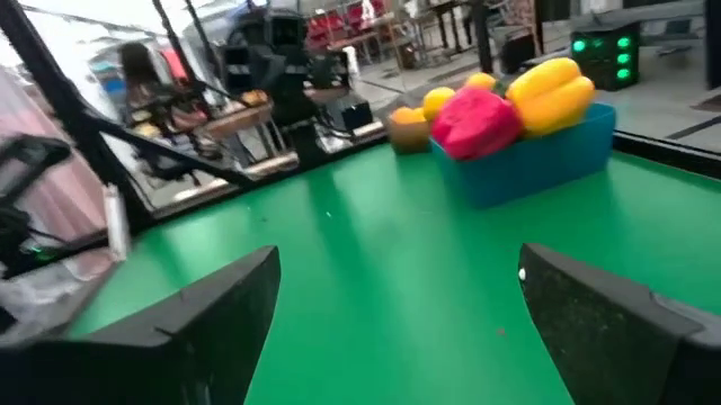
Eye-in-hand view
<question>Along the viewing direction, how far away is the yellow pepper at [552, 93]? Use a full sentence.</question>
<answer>The distance between the lens and the yellow pepper at [552, 93] is 0.385 metres.</answer>
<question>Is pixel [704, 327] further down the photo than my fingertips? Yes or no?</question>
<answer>Yes.</answer>
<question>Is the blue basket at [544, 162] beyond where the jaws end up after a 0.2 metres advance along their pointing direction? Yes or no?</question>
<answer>Yes</answer>
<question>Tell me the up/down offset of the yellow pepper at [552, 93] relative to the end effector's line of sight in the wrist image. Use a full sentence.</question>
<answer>For the arm to point straight at the yellow pepper at [552, 93], its up/down shift in the gripper's own frame is 0.026 metres up.</answer>
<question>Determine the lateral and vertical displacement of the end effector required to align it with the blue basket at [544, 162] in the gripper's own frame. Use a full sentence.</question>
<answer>To center the blue basket at [544, 162] on the tool axis, the gripper moves 0.201 metres to the right and 0.050 metres down.</answer>
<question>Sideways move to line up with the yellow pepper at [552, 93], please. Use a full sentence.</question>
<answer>To line the gripper up with the yellow pepper at [552, 93], it needs to move 0.193 metres to the right.</answer>
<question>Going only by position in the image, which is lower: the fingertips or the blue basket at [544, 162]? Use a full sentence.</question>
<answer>The fingertips are lower in the image.</answer>
